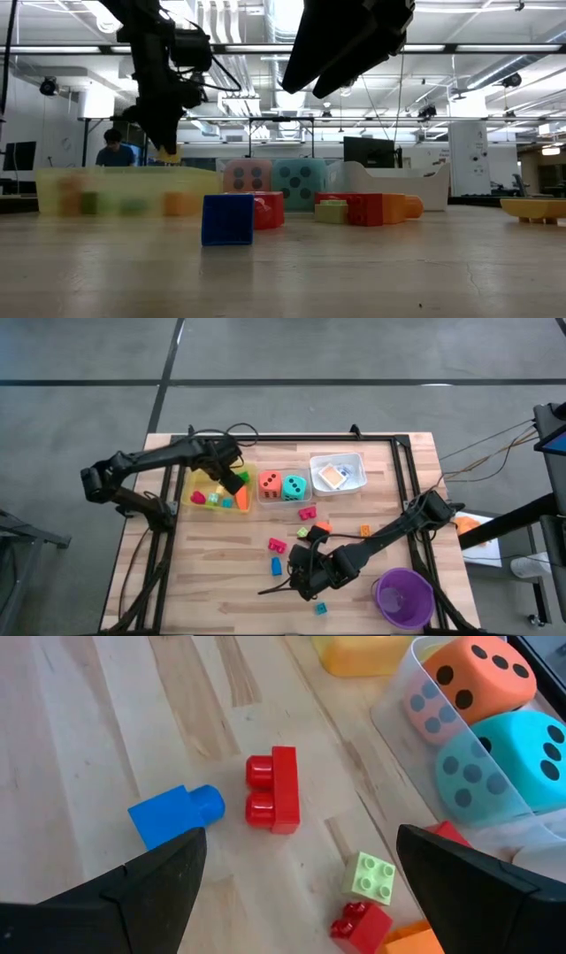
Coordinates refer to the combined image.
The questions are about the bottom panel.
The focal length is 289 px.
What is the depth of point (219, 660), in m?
0.285
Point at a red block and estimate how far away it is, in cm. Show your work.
Pixel: (274, 788)
Opposite edges: (272, 746), (272, 832)
Size in pixels = 832 − 746 = 86 px
Real size ≈ 6.6 cm
Depth = focal length × real size ÷ size in pixels = 289 × 6.6 ÷ 86 = 22.2 cm
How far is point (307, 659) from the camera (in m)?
0.317
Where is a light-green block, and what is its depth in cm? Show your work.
Pixel: (372, 876)
Opposite edges: (345, 871), (393, 883)
Size in pixels = √((393 − 345)² + (883 − 871)²) = 49 px
Real size ≈ 3.6 cm
Depth = focal length × real size ÷ size in pixels = 289 × 3.6 ÷ 49 = 21.2 cm
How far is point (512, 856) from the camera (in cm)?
28.2
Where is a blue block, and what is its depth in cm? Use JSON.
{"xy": [172, 815], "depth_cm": 18.5}
